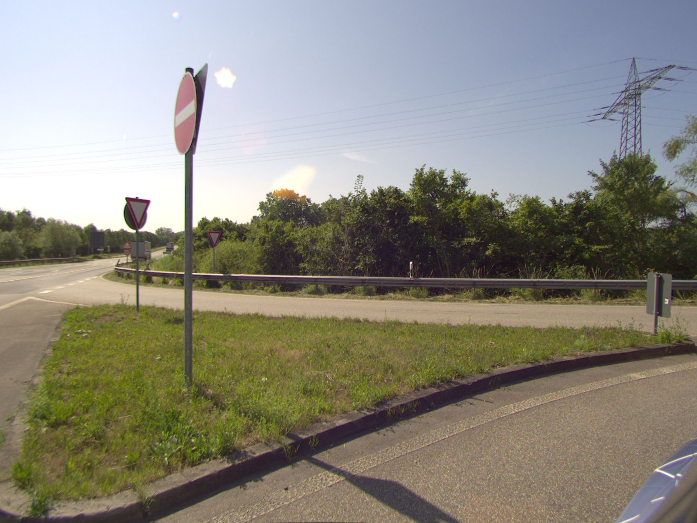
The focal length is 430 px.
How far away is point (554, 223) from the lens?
78.1 ft

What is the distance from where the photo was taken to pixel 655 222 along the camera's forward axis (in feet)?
102

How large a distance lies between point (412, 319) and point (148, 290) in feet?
43.1

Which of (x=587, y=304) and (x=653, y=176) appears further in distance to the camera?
(x=653, y=176)

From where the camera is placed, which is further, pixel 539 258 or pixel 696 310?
pixel 539 258

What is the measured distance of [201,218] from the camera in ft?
177

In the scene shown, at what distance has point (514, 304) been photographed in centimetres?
1409

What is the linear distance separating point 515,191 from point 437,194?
711cm

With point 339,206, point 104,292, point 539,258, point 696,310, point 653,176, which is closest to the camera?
point 696,310

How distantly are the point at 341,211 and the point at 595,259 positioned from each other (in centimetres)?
1352

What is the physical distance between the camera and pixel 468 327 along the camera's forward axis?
865cm

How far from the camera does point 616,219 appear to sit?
2944cm

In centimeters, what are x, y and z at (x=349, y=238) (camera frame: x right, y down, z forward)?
(4, -124, 2374)

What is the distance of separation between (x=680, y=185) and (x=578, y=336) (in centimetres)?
3163

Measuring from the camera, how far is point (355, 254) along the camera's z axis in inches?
909

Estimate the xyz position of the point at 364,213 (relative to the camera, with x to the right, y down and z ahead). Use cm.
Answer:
(78, -231, 2178)

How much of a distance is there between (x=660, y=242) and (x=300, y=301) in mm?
23000

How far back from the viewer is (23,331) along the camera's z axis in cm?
797

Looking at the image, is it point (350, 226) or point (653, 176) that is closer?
point (350, 226)

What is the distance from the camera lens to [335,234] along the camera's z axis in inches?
1026

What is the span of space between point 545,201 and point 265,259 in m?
16.6

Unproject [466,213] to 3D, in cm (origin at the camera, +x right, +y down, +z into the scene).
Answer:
(613, -241, 2295)

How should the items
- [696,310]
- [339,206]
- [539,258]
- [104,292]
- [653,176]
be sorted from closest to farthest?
[696,310], [104,292], [539,258], [339,206], [653,176]
